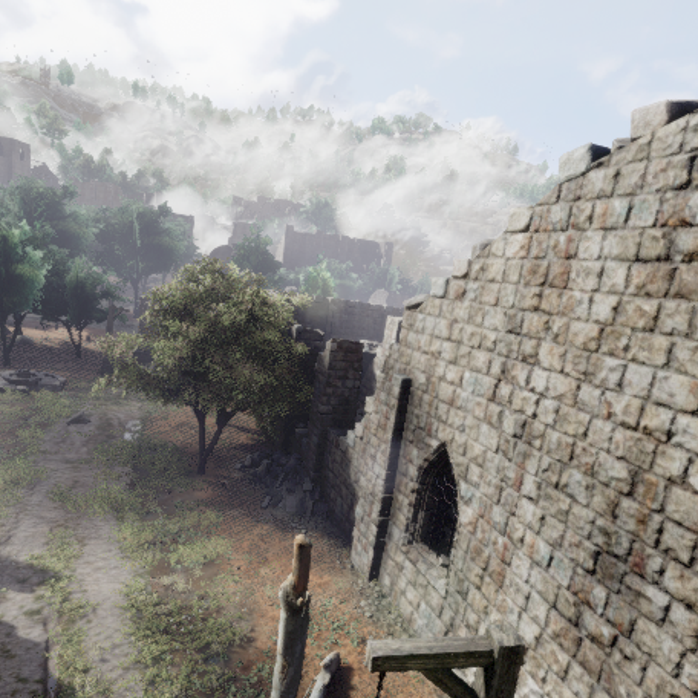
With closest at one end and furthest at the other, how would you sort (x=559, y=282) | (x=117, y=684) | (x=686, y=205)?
(x=686, y=205), (x=559, y=282), (x=117, y=684)

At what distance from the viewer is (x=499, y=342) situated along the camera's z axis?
9821mm

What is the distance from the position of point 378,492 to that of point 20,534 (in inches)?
399

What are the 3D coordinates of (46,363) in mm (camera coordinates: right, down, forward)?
(-20990, 1109, 33982)

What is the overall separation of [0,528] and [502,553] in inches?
538

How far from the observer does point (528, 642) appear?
27.6 ft

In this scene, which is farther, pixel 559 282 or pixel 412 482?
pixel 412 482

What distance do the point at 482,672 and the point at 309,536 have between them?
455 inches

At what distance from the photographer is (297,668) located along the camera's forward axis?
8416 millimetres

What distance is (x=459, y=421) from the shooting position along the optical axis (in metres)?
10.8

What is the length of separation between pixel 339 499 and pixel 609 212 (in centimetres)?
1236

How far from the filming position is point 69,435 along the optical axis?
21.5m

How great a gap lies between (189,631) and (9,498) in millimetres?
8758

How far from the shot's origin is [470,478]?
10.4 metres

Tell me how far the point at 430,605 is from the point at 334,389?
8418 millimetres

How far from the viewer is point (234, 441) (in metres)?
23.8

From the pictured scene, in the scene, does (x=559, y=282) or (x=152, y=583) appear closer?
(x=559, y=282)

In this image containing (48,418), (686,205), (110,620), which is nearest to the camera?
(686,205)

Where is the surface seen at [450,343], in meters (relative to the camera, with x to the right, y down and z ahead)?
(2.35, -0.09, 11.35)

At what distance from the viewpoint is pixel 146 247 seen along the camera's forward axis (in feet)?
189

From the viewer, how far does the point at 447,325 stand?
11.5 m

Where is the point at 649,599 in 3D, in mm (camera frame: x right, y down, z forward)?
(4098, 3427, 6524)
